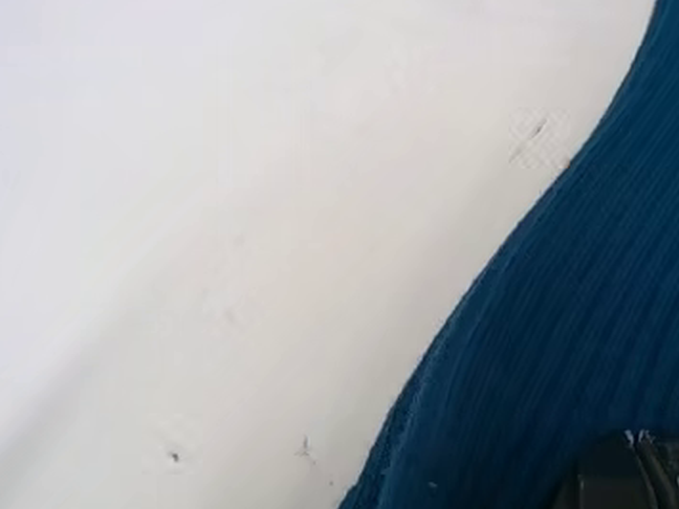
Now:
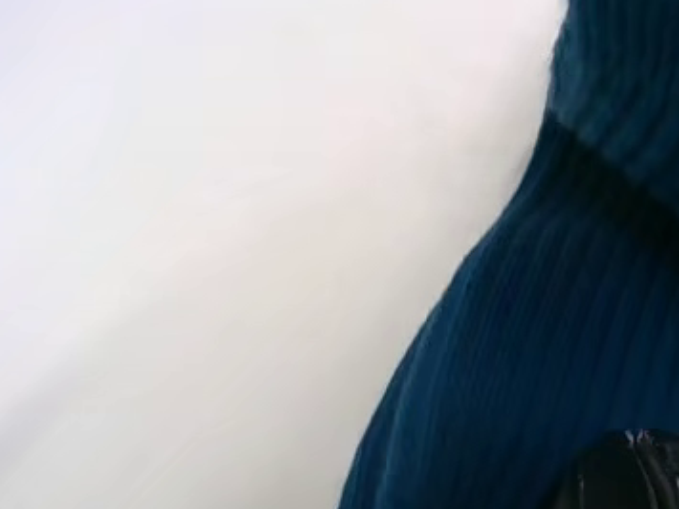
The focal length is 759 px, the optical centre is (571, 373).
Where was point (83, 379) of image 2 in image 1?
[173, 179]
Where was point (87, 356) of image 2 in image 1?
[174, 162]
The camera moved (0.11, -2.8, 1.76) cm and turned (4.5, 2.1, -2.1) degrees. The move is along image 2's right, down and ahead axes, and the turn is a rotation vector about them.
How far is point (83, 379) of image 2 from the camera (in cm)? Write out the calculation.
In image 1: (173, 179)
Lens distortion: too large to triangulate
Depth ≈ 11.7 cm
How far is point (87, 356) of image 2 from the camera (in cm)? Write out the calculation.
In image 1: (174, 162)
Lens distortion: too large to triangulate
Depth ≈ 12.0 cm
